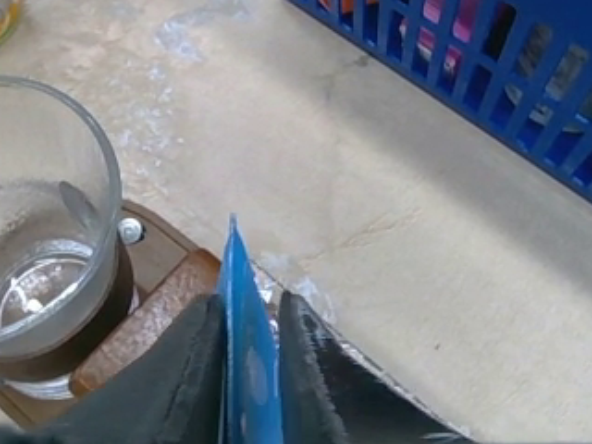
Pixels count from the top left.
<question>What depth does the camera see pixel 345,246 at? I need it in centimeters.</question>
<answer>I'd estimate 33.8 cm.</answer>
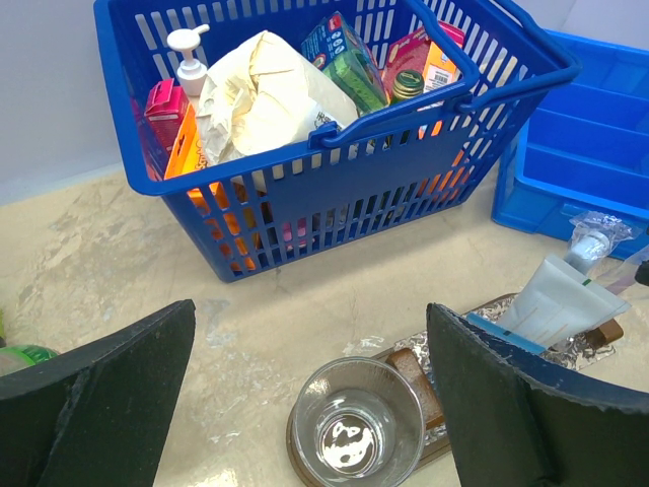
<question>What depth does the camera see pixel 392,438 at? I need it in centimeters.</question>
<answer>I'd estimate 26.8 cm.</answer>
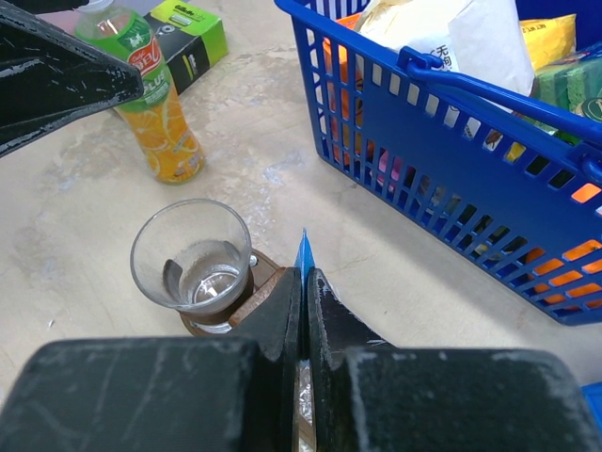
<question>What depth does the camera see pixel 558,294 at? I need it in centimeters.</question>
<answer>I'd estimate 32.2 cm.</answer>
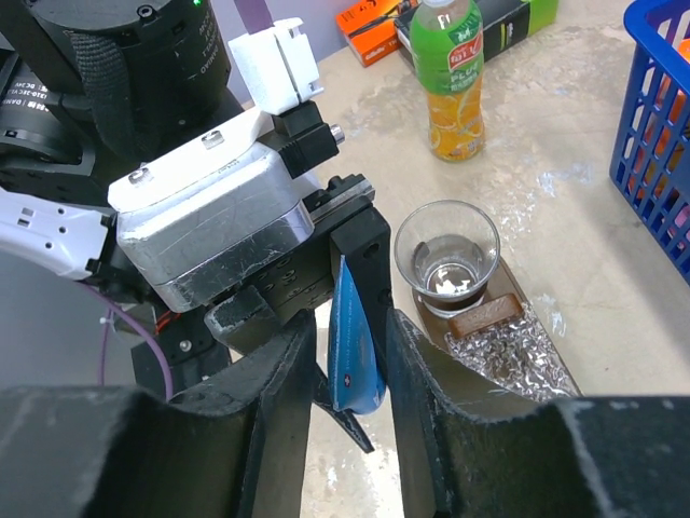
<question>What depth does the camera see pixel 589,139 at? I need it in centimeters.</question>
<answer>I'd estimate 47.4 cm.</answer>
